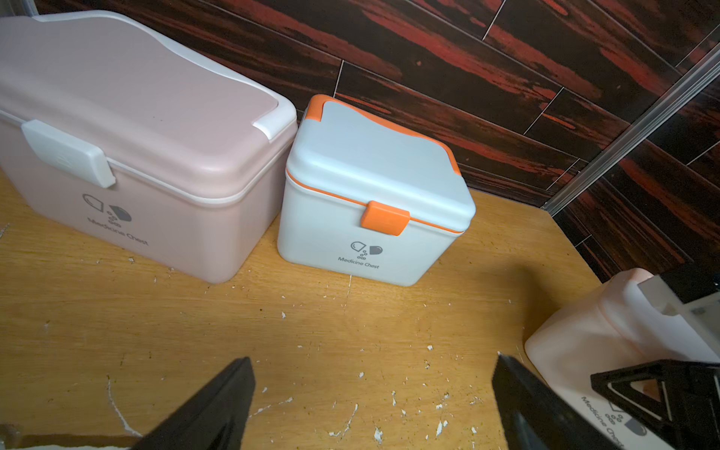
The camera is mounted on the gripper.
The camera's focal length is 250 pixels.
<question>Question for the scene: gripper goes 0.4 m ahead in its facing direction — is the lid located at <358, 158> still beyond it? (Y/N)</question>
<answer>N.</answer>
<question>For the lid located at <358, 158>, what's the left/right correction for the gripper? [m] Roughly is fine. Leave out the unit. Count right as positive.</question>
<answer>-0.01</answer>
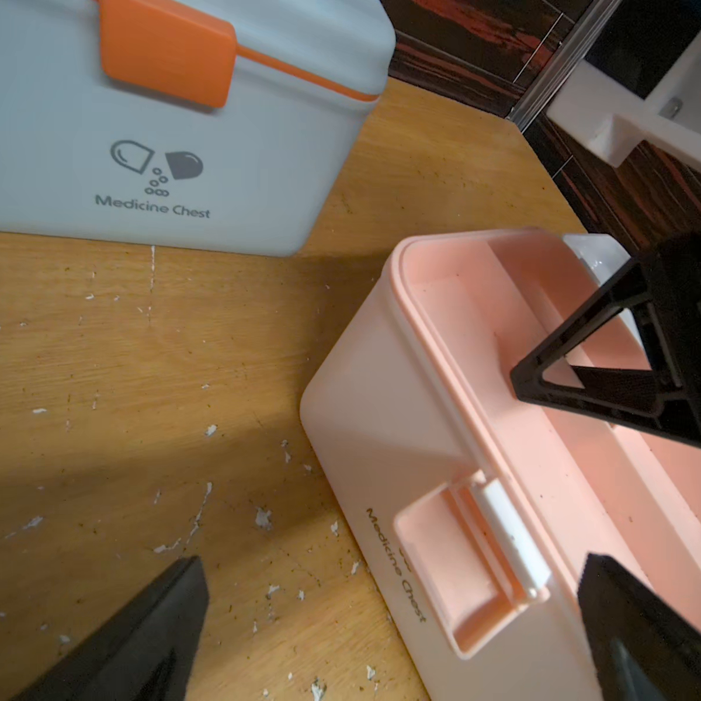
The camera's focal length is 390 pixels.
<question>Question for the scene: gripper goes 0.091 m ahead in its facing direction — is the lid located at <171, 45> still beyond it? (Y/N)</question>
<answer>Y.</answer>
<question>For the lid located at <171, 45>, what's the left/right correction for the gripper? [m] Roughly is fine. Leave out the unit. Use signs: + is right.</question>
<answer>-0.08</answer>
